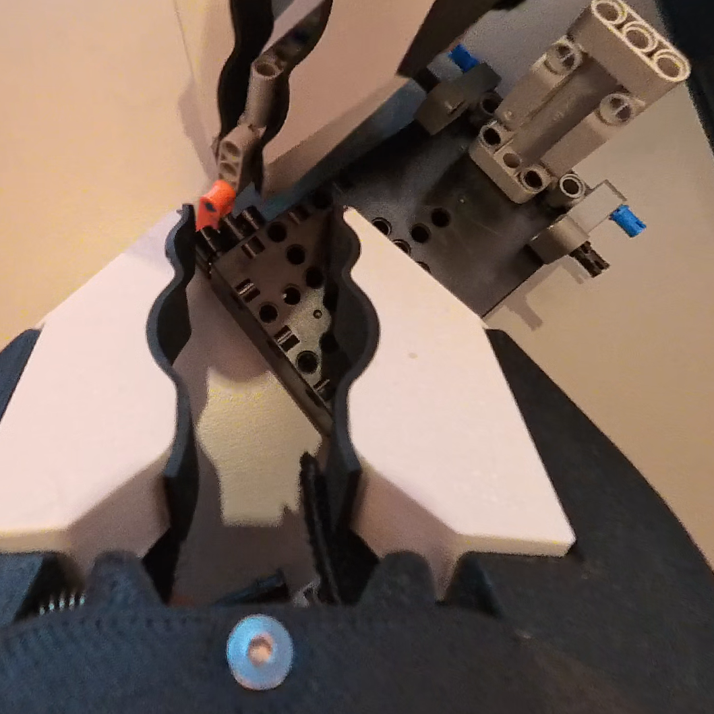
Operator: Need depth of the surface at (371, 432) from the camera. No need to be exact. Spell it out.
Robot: Eight centimetres.
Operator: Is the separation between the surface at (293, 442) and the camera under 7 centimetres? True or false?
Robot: False.
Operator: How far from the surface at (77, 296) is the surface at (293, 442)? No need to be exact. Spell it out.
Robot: Eight centimetres.
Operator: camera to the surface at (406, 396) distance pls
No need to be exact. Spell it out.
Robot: Eight centimetres.
